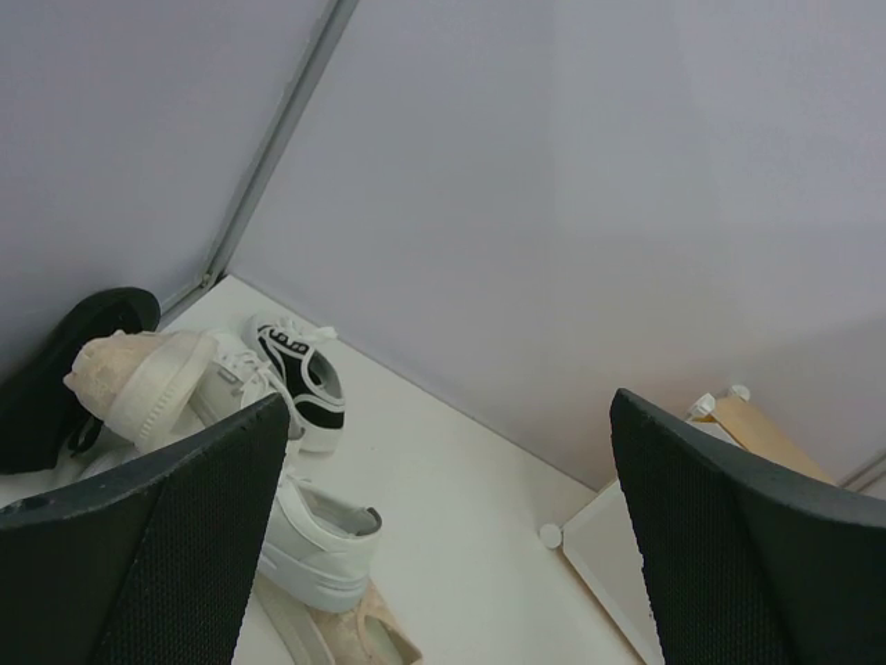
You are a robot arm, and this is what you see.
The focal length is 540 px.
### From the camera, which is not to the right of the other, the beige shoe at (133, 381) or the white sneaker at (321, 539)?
the beige shoe

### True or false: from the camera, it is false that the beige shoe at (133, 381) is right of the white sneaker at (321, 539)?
true

